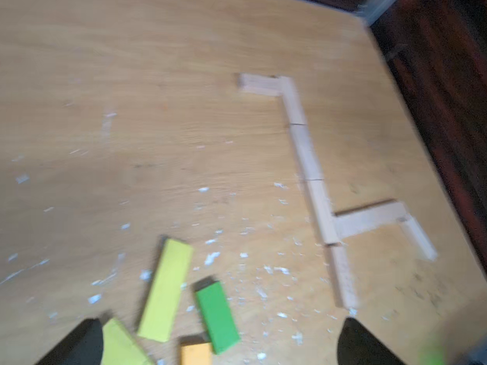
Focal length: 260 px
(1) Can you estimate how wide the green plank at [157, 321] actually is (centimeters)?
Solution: 3.0 cm
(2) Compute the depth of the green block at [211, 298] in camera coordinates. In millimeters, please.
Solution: 275 mm
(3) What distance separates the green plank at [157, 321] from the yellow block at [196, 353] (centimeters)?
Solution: 4.8 cm
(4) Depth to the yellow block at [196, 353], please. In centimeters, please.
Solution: 25.3 cm
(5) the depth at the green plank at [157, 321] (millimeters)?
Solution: 250 mm
